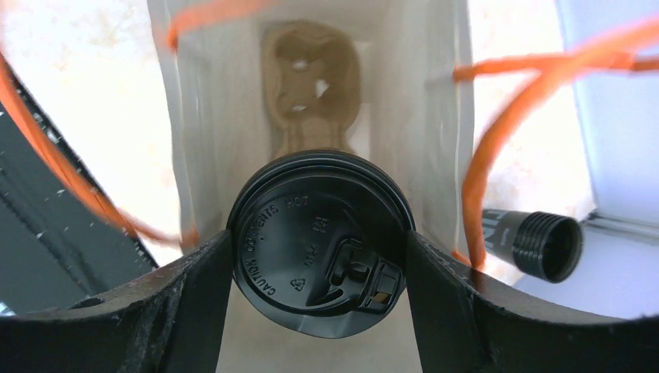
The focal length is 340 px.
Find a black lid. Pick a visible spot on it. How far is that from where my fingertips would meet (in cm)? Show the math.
Where the fingertips would meet: pixel (320, 235), depth ≈ 14.9 cm
Black lid: pixel (321, 221), depth ≈ 14.2 cm
Ahead = object depth − fingertip depth = 14.2 − 14.9 = -0.7 cm
Right of the fingertips ≈ 0.0 cm
Down from the fingertips ≈ -0.7 cm
Distance = √(ahead² + right² + down²) = √((-0.7)² + 0.0² + (-0.7)²) = 1.0 cm
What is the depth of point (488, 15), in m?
0.494
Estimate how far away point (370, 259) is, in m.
0.145
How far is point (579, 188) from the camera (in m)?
0.653
